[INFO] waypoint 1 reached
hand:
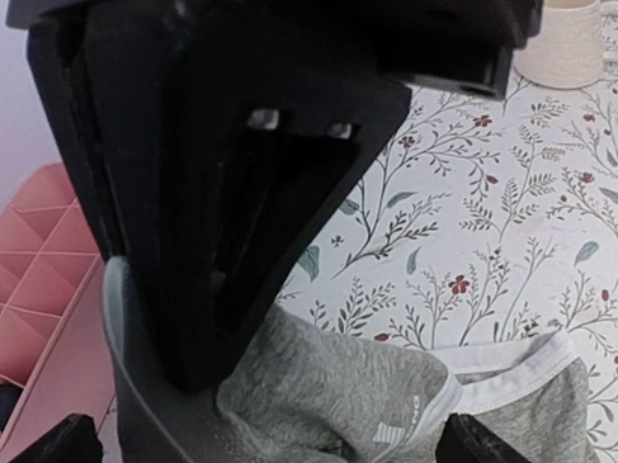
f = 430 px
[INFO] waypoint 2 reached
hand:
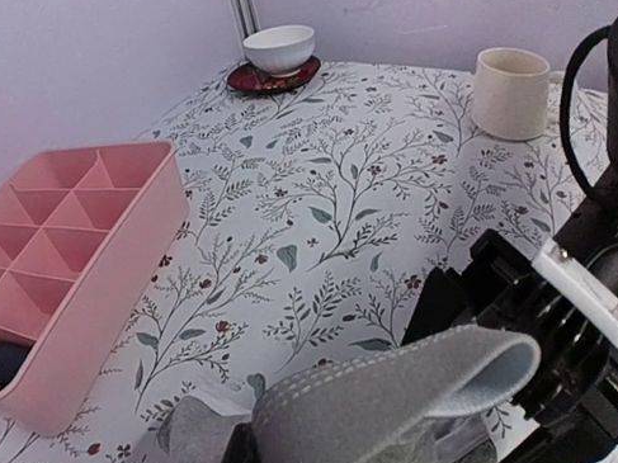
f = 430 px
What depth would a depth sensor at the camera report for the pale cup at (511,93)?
438 millimeters
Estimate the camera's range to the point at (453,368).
68 millimeters
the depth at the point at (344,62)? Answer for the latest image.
714 millimeters
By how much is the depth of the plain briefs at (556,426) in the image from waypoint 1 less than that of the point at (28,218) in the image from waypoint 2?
278 millimeters
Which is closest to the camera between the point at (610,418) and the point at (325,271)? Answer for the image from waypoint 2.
The point at (610,418)
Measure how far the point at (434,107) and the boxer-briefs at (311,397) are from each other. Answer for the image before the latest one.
362 millimeters
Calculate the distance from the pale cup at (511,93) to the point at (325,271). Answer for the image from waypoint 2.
296 millimeters
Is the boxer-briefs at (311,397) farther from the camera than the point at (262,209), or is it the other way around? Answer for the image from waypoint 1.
The boxer-briefs at (311,397)
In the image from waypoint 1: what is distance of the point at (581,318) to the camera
229 millimeters
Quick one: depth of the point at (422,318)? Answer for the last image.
185 millimeters
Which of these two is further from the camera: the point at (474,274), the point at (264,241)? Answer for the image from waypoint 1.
The point at (474,274)
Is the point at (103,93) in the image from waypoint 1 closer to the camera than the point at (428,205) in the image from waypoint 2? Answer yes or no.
Yes
